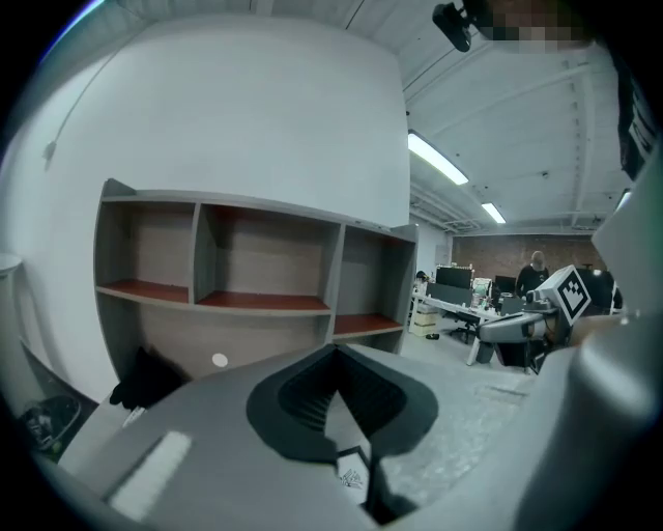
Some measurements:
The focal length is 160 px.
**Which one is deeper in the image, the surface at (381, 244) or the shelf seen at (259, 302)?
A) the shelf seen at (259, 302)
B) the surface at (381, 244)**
B) the surface at (381, 244)

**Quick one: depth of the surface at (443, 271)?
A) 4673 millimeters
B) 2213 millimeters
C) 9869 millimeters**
B) 2213 millimeters

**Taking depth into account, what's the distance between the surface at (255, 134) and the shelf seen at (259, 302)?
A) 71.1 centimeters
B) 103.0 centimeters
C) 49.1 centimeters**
C) 49.1 centimeters

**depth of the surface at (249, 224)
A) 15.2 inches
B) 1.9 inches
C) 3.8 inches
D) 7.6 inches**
A) 15.2 inches

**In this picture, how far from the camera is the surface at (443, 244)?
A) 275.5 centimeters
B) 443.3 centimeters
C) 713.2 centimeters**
B) 443.3 centimeters

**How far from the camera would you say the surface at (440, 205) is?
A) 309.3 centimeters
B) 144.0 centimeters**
A) 309.3 centimeters

